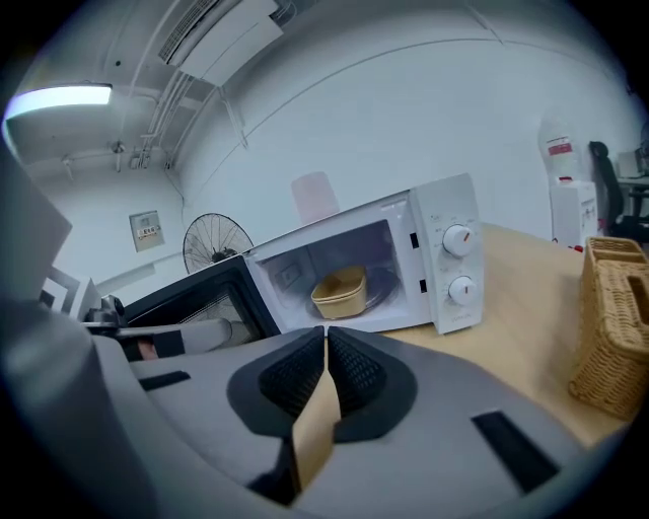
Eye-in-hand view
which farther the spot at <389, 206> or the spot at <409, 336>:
The spot at <409, 336>.
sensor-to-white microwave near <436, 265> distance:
200 mm.
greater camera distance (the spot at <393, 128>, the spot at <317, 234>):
The spot at <393, 128>.
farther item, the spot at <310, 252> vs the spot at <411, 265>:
The spot at <310, 252>.
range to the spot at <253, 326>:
316 mm.
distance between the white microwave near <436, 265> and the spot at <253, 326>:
383 mm.
